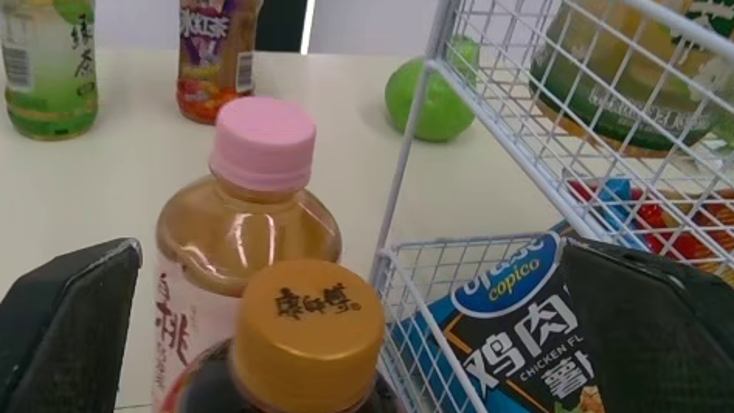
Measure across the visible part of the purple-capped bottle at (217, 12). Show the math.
Real size ≈ 5.7 cm
Edges: (179, 12), (258, 14)
Size in the image = √((258 - 179)² + (14 - 12)²) = 79 px
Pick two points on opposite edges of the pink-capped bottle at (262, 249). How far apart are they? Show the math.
Real size ≈ 5.8 cm
Edges: (157, 248), (340, 251)
Size in the image = √((340 - 157)² + (251 - 248)²) = 183 px
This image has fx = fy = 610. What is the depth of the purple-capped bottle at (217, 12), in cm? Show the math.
Depth = focal length × real size / size in the image = 610 × 5.7 / 79 = 44.0 cm
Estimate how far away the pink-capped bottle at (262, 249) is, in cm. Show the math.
Depth = focal length × real size / size in the image = 610 × 5.8 / 183 = 19.3 cm
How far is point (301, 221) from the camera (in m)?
0.188
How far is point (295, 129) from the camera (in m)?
0.177
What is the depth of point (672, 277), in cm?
7.6
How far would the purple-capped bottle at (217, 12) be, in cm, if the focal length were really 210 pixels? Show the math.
Depth = focal length × real size / size in the image = 210 × 5.7 / 79 = 15.2 cm
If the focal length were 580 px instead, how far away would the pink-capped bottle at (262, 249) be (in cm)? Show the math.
Depth = focal length × real size / size in the image = 580 × 5.8 / 183 = 18.4 cm
